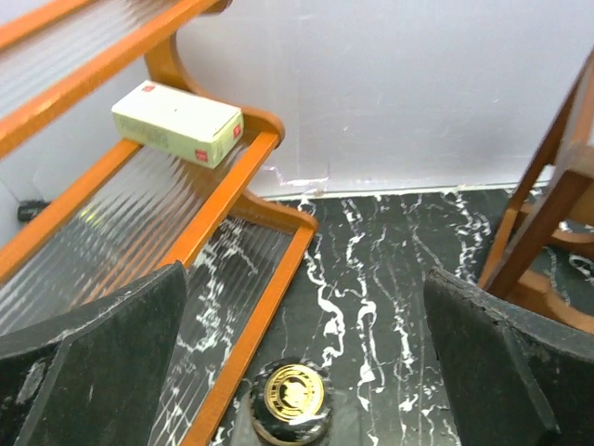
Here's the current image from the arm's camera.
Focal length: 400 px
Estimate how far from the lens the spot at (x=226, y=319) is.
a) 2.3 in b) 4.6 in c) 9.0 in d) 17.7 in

d

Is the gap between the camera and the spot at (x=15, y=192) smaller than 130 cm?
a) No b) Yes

b

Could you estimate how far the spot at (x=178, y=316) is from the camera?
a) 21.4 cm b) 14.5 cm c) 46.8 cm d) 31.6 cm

b

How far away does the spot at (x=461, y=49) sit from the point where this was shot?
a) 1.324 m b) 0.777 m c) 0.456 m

c

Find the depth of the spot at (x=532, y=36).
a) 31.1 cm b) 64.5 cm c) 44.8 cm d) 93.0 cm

c

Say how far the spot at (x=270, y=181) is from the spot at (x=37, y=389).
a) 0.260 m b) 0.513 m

b

